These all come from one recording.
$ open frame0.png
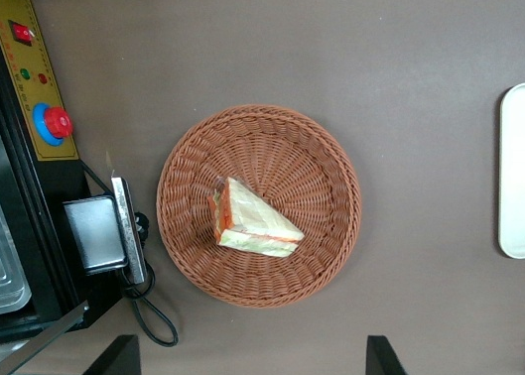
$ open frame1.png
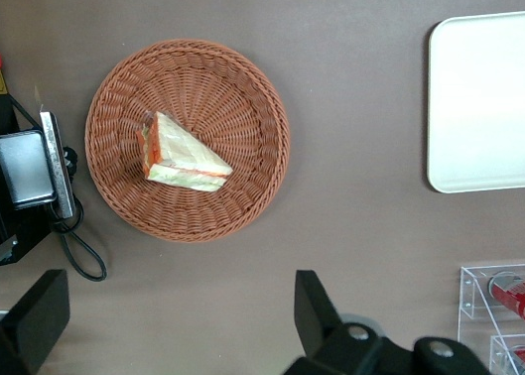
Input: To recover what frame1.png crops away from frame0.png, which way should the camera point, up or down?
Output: up
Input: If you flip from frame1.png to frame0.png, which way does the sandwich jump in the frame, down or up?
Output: down
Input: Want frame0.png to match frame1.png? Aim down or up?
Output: down
